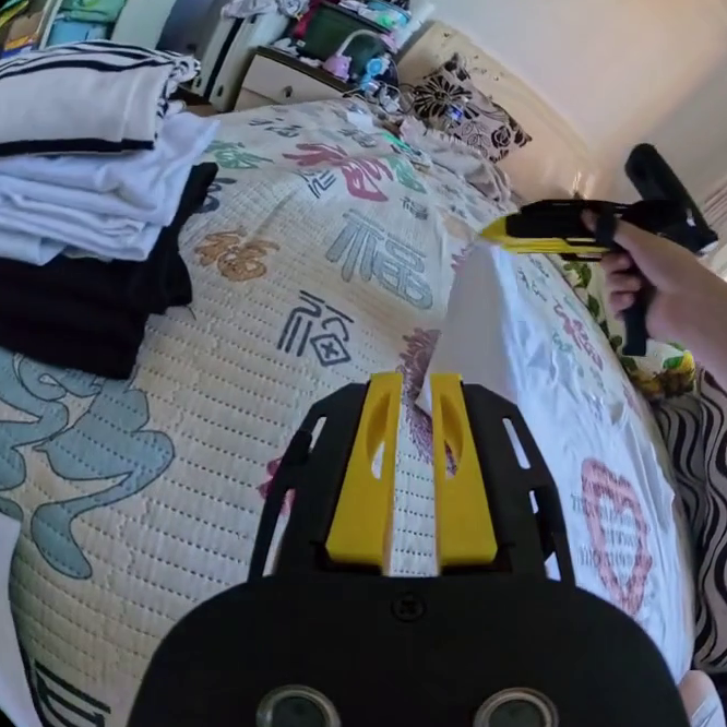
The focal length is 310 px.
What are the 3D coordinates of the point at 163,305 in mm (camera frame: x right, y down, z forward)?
(-140, -39, 189)

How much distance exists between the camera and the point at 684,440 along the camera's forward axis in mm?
739

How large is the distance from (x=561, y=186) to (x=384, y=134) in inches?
57.54

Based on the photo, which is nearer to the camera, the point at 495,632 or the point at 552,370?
the point at 495,632

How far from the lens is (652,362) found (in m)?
0.822

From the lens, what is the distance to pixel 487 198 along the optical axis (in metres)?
1.167

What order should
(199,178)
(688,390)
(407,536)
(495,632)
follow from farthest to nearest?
(688,390) → (199,178) → (407,536) → (495,632)

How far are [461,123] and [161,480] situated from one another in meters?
1.803

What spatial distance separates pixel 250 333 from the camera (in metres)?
0.235

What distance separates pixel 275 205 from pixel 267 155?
20.5cm

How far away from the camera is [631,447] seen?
1.595 feet

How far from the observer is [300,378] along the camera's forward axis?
0.233 metres

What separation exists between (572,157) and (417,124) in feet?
3.977

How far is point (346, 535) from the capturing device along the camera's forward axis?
0.214 feet

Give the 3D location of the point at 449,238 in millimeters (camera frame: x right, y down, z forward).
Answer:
(166, -253, 570)

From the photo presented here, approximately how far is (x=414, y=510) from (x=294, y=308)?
0.194m

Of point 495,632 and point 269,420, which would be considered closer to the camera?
point 495,632

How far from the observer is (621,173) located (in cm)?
139.8

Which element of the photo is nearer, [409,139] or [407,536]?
[407,536]

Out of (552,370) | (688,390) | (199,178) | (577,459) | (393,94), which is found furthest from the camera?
(393,94)

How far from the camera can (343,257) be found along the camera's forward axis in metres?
0.347

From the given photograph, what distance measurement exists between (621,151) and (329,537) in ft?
8.574

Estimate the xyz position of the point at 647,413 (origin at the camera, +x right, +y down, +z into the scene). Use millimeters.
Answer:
(1092, 197, 842)
